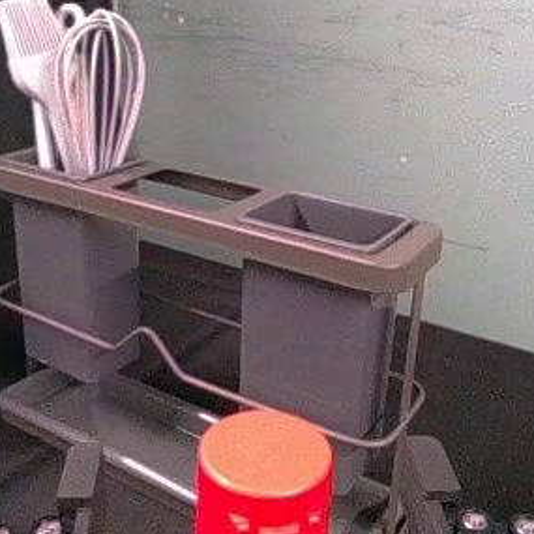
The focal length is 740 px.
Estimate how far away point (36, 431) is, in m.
0.424
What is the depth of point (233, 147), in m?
0.985
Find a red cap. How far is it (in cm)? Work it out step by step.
Position in the image: (265, 476)
Endpoints: (196, 493), (329, 498)
Size in the image = sqrt((329 - 196)^2 + (498 - 493)^2) = 133 px
Real size ≈ 2.7 cm
Distance = focal length * real size / size in the image = 740 * 2.7 / 133 = 15.0 cm
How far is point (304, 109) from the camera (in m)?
0.910
